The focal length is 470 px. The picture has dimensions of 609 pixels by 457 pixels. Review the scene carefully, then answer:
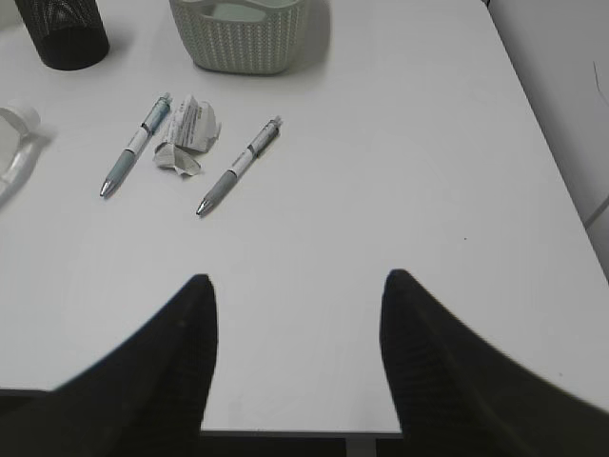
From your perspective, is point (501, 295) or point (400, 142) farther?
point (400, 142)

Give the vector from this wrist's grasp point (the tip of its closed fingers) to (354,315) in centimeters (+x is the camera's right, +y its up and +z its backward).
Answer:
(3.9, -5.7, -24.6)

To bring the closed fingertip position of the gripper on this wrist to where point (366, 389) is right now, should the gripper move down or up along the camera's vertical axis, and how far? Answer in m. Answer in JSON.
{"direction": "down", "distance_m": 0.101}

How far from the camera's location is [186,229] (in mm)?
409

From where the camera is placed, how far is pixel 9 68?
53.2cm

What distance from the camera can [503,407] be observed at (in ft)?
0.21

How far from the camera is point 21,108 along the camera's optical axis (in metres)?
0.44

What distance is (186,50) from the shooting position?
0.53 m

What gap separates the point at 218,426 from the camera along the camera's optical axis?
0.32 meters

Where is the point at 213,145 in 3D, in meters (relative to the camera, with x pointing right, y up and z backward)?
(-0.094, 0.067, -0.474)

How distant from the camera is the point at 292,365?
1.120 feet

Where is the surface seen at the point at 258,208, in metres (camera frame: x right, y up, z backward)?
(-0.044, 0.002, -0.427)

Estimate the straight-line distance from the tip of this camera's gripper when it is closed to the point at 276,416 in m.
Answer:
0.23

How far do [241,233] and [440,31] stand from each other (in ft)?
1.32

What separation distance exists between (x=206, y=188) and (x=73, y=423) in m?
0.38

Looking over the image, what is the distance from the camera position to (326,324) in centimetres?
36.1

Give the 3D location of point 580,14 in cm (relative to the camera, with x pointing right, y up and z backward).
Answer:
(30.6, 21.9, -52.4)

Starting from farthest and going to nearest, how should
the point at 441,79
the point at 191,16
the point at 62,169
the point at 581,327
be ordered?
the point at 441,79 → the point at 191,16 → the point at 62,169 → the point at 581,327

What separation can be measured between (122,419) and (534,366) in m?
0.36

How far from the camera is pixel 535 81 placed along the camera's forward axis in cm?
56.4

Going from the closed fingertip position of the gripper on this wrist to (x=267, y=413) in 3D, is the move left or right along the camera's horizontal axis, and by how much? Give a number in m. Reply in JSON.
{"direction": "left", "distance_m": 0.025}

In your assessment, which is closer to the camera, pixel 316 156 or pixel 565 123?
pixel 316 156

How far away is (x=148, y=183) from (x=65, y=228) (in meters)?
0.08

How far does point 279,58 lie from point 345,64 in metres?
0.09

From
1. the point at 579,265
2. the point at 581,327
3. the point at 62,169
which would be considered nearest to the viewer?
the point at 581,327

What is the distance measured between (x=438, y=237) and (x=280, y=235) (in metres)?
0.14

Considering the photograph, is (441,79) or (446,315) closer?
(446,315)
